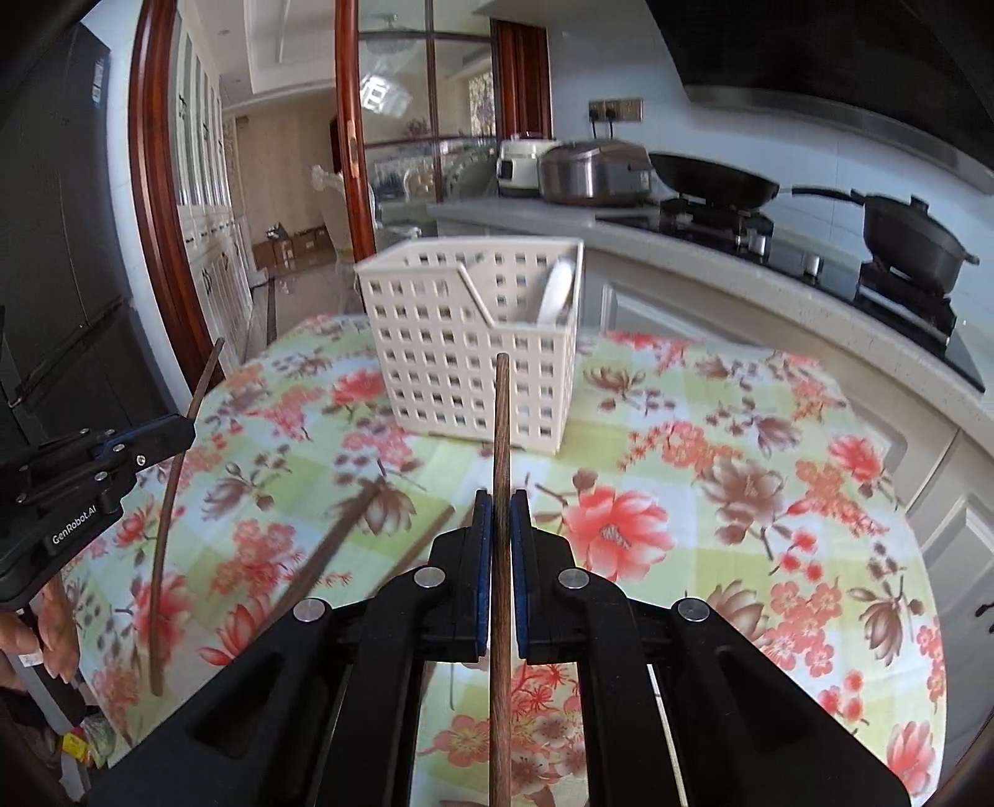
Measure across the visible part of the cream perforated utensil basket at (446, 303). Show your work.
True size ≈ 16.3 cm
Opposite edges: (461, 437), (470, 238)
Size in pixels = √((470 - 461)² + (437 - 238)²) = 199 px
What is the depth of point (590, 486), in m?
0.269
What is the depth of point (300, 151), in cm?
404.0
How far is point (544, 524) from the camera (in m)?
0.245
